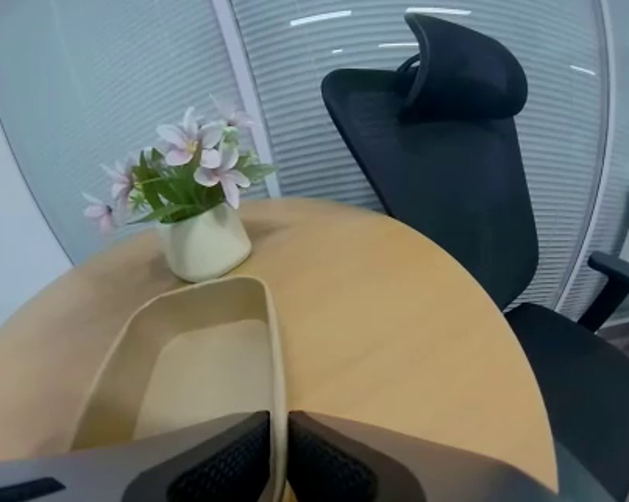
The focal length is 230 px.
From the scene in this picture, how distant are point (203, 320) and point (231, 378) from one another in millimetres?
54

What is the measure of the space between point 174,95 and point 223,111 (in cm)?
46.3

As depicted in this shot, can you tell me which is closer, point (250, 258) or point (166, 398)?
point (166, 398)

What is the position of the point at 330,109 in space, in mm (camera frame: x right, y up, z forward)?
(25, 197, 316)

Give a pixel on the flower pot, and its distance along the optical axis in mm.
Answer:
(202, 245), 242 mm

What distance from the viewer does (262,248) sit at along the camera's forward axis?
12.11 inches

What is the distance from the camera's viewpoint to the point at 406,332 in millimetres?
153

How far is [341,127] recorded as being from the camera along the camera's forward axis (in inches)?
12.48

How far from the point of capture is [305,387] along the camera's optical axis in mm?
126

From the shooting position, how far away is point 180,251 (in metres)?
0.24

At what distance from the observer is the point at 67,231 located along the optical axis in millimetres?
701

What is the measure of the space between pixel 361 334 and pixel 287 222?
0.26 metres

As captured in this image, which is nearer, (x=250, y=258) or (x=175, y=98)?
(x=250, y=258)

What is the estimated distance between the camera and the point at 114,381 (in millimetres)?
106

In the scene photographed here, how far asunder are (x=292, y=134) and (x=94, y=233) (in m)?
0.84

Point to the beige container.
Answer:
(175,357)

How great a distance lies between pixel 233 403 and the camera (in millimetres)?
118

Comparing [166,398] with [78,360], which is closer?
[166,398]

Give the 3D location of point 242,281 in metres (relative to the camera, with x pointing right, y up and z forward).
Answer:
(-0.049, -0.020, 0.155)
